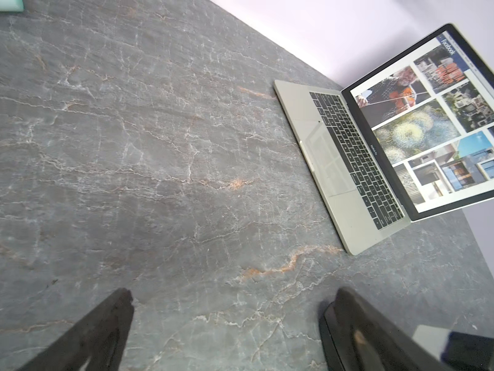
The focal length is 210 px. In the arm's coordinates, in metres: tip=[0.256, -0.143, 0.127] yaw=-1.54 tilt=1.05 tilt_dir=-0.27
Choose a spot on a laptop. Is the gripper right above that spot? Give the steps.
Laptop: pixel (331, 168)
Where the gripper would land: (169, 303)
Error right in the image ~ 0.249 m
Error up in the image ~ 0.193 m
Image right, in the arm's axes = (cos(yaw), sin(yaw)) = (cos(-1.54), sin(-1.54)) = (0.031, -1.000)
Image up, in the arm's axes = (-sin(yaw), cos(yaw)) = (1.000, 0.031)
Move = error right * image right + error up * image up = 0.249 * (0.031, -1.000) + 0.193 * (1.000, 0.031) = (0.201, -0.243) m
Target = tip + move = (0.256, -0.143) + (0.201, -0.243) = (0.457, -0.386) m
Length of the move = sqrt(0.201**2 + (-0.243)**2) = 0.315 m
Lined up (within 0.02 m)? 0.315 >= 0.02, so no
